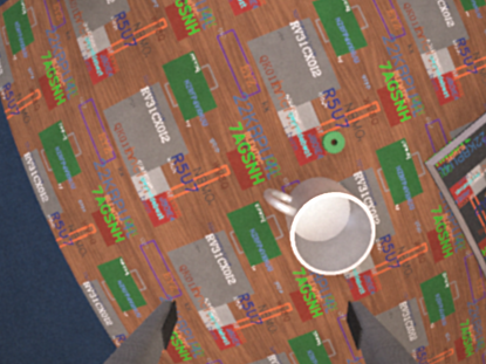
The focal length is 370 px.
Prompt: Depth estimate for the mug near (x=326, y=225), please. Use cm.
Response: 48.5

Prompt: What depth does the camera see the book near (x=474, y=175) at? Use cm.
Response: 43.2

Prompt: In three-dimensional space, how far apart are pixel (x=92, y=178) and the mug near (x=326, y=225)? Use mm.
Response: 335

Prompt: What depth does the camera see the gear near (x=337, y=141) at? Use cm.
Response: 45.4

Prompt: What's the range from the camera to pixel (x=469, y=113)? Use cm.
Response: 45.2

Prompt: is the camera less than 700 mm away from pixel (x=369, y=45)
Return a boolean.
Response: true

